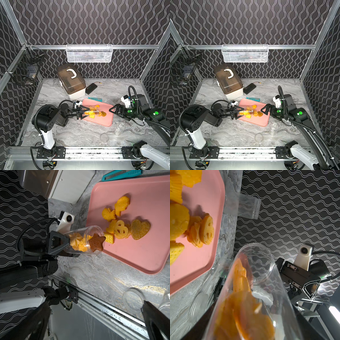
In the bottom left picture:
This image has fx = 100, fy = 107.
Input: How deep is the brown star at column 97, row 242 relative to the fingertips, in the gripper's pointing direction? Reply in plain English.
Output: Still 6.0 inches.
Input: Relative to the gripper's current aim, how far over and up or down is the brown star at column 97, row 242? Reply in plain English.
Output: Shift 0.1 inches to the left and 0.3 inches up.
